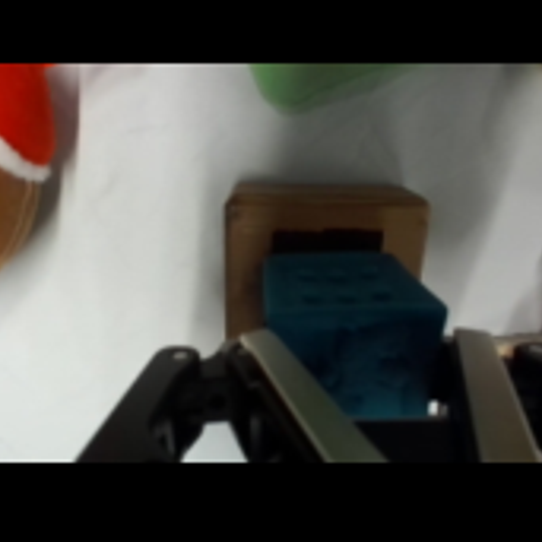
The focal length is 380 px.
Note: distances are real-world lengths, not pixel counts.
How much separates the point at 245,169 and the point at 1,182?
4.17 inches

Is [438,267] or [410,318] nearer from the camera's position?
[410,318]

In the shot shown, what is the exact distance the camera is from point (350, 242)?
0.540 ft

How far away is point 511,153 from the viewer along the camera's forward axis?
193 mm

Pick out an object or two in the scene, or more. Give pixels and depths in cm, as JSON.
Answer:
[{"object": "wooden block", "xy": [328, 232], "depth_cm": 16.3}, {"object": "blue cube", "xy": [353, 337], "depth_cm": 12.0}]

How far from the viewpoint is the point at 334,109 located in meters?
0.18

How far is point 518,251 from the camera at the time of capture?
21.1 centimetres

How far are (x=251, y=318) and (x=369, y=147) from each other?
102 millimetres

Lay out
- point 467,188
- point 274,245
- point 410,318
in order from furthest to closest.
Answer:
point 467,188 > point 274,245 > point 410,318

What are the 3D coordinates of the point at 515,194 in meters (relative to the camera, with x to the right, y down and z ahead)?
(0.125, -0.039, 0.200)

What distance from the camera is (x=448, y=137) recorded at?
7.47 inches

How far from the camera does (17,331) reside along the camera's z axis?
0.23m

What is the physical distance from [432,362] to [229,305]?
3.45 inches

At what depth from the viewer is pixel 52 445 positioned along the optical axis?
25.7 centimetres

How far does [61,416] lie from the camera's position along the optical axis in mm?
249

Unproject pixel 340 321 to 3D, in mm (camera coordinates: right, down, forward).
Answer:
(21, 16, 119)

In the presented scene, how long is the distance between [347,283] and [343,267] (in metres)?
0.01

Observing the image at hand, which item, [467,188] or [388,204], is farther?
[467,188]
